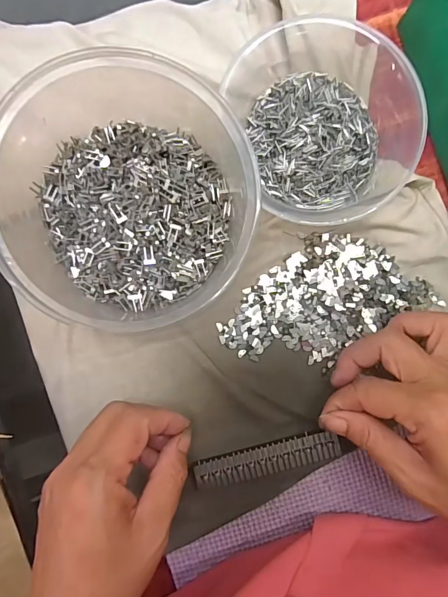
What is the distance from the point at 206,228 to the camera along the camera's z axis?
235 millimetres

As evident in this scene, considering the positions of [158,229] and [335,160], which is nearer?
[158,229]

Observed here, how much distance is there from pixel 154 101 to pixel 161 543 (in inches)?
9.88

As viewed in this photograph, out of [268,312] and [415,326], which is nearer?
[415,326]

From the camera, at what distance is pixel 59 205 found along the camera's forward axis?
9.33 inches

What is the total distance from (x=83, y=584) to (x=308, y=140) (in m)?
0.277

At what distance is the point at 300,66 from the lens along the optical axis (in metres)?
0.280

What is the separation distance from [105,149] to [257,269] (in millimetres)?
120

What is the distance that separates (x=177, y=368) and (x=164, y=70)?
0.579 feet

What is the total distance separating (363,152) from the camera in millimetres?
265

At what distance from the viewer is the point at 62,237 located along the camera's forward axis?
0.239 m

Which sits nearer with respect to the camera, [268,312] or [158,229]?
[158,229]

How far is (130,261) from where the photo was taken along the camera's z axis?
227 mm

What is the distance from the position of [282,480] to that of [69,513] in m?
0.143

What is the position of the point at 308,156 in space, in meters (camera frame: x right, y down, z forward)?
(0.056, -0.093, 0.267)

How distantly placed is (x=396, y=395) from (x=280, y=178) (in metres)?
0.153

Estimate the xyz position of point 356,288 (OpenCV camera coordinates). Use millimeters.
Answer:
(90, -7, 270)

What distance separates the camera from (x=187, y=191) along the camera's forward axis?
0.235 m

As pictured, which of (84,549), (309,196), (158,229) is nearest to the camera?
(84,549)

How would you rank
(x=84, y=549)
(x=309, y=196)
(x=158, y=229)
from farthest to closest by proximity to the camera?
(x=309, y=196), (x=158, y=229), (x=84, y=549)

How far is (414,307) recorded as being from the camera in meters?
0.276

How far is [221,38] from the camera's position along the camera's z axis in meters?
0.279

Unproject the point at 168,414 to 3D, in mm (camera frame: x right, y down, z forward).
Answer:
(-31, 66, 227)
